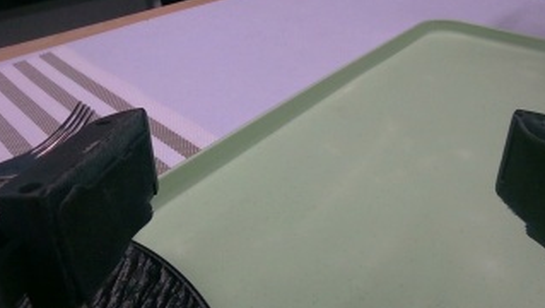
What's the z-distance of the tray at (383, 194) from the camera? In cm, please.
19.0 centimeters

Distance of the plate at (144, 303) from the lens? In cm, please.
13.3 centimeters

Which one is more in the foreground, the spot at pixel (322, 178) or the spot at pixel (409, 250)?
The spot at pixel (409, 250)

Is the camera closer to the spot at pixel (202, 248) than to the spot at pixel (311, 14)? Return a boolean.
True

